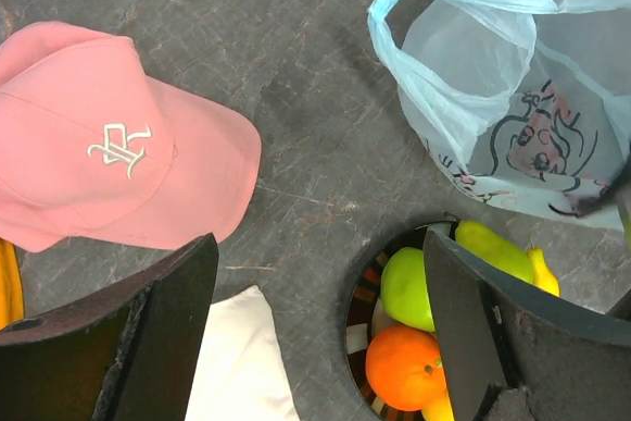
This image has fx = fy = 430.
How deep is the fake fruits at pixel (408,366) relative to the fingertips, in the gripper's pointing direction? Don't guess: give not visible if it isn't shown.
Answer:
Approx. 38 millimeters
